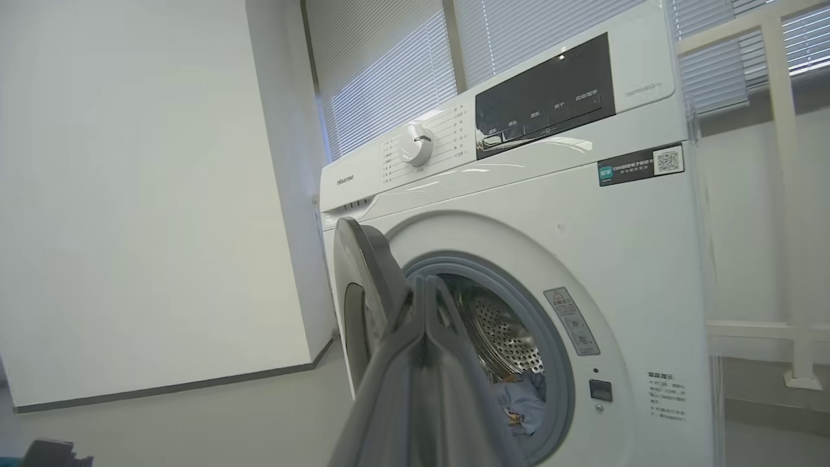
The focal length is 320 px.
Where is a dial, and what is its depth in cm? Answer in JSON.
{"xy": [416, 138], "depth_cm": 37.7}
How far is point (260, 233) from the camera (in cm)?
142.4
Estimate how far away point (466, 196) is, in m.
0.357
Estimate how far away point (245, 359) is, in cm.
145.9
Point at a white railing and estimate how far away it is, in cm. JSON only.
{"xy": [750, 21], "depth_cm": 58.3}
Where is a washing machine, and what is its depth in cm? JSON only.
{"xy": [520, 196], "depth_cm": 31.7}
